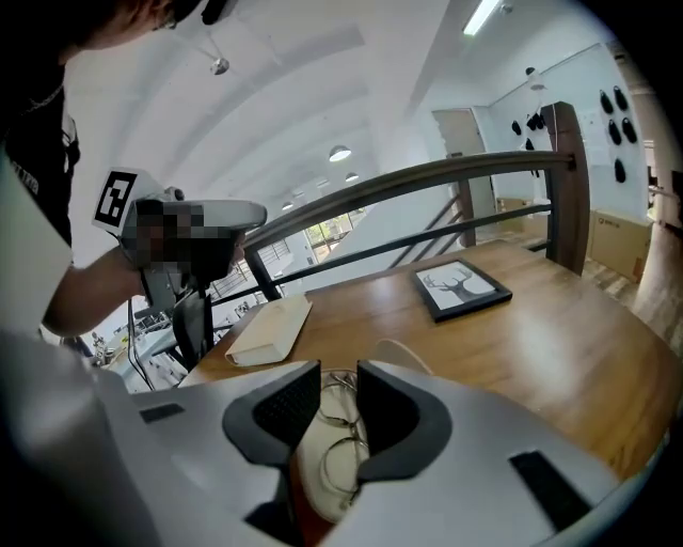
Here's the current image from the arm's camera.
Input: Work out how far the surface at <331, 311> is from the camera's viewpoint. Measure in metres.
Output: Around 0.409 meters.
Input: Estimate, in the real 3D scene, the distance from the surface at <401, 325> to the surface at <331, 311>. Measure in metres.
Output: roughly 0.189 meters
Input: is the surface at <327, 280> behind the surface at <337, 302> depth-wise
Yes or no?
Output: Yes.
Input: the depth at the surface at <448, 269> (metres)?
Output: Approximately 0.353 meters.
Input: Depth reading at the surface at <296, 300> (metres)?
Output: Estimated at 0.439 meters.
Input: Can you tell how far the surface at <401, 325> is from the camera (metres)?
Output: About 0.277 meters from the camera.
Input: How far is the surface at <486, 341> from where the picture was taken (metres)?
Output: I'd say 0.174 meters.
